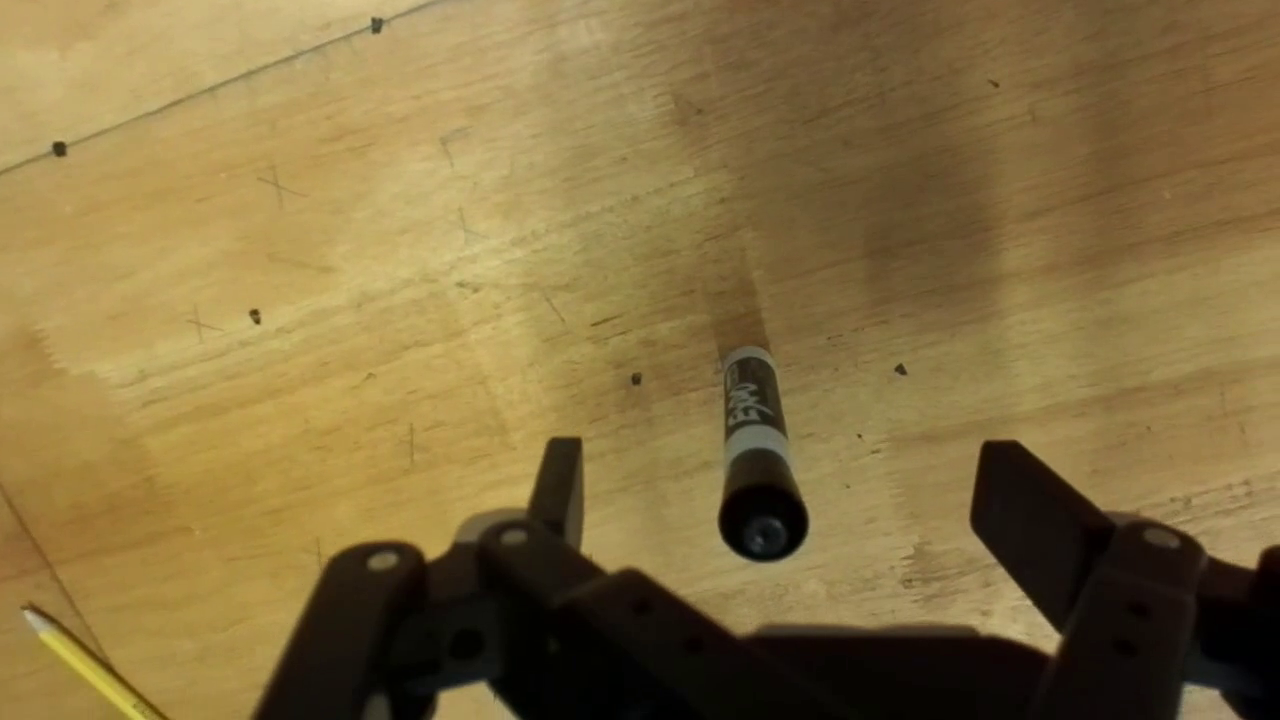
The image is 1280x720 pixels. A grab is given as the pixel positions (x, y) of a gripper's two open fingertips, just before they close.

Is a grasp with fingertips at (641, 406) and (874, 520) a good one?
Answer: Yes

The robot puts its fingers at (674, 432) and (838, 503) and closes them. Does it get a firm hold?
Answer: Yes

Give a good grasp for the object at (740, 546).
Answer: [[674, 475], [840, 458]]

